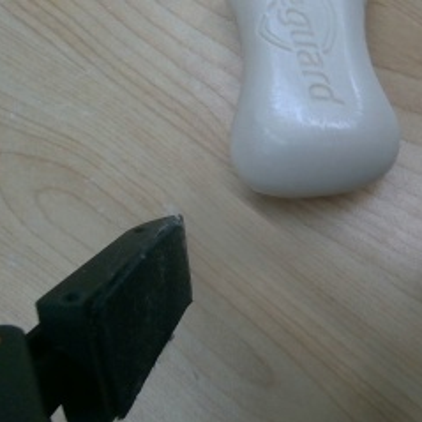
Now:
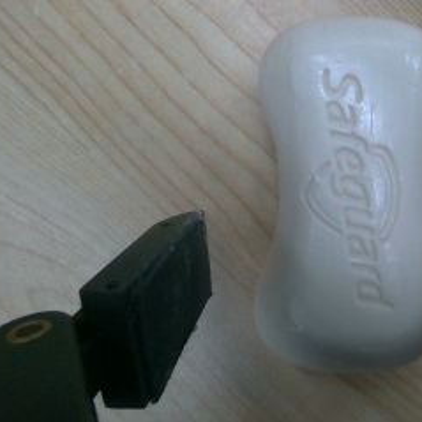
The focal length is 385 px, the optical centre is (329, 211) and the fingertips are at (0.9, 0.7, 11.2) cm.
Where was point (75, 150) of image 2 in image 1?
[74, 71]
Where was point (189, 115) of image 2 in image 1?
[168, 32]
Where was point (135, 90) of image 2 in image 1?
[122, 20]
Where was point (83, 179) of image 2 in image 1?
[82, 92]
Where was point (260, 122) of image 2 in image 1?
[227, 30]
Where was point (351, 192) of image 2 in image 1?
[295, 20]
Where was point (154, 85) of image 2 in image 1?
[138, 14]
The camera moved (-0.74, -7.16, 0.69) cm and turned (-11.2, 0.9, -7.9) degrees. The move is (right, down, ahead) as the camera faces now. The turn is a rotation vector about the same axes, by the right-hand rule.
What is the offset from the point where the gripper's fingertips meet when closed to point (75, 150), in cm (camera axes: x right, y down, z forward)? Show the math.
In image 1: (74, 71)
Lens distortion: small
With the camera's turn undone = (74, 71) rotated by (11.2, -0.9, 7.9) degrees = (67, -64)
Parallax in y = -64 - 150 = -214 px
Pixels from centre = -64 - 211 = -275 px
Depth = (focal length × move down - pixels from centre × move ahead) / parallax = (385 × (-7.16) - (-275) × 0.69) / (-214) = (-2756.6 - (-189.75)) / (-214) = -2566.85 / (-214) = 12.0 cm
Right of the camera = (x - centre x) × depth / focal length = (75 - 329) × 12.0 / 385 = -7.9 cm
Down from the camera = (y - centre y) × depth / focal length = (150 - 211) × 12.0 / 385 = -1.9 cm
Offset = (right, down, depth) - fingertips = (-7.9, -1.9, 12.0) - (0.9, 0.7, 11.2) = (-8.8, -2.6, 0.8) cm
Between the fingers? no
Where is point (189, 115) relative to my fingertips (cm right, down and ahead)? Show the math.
In image 1: (168, 32)
Lens distortion: small
With the camera's turn undone = (168, 32) rotated by (11.2, -0.9, 7.9) degrees = (175, -97)
Parallax in y = -97 - 115 = -212 px
Pixels from centre = -97 - 211 = -308 px
Depth = (focal length × move down - pixels from centre × move ahead) / parallax = (385 × (-7.16) - (-308) × 0.69) / (-212) = (-2756.6 - (-212.52)) / (-212) = -2544.08 / (-212) = 12.0 cm
Right of the camera = (x - centre x) × depth / focal length = (189 - 329) × 12.0 / 385 = -4.4 cm
Down from the camera = (y - centre y) × depth / focal length = (115 - 211) × 12.0 / 385 = -3.0 cm
Offset = (right, down, depth) - fingertips = (-4.4, -3.0, 12.0) - (0.9, 0.7, 11.2) = (-5.3, -3.7, 0.8) cm
Between the fingers? no
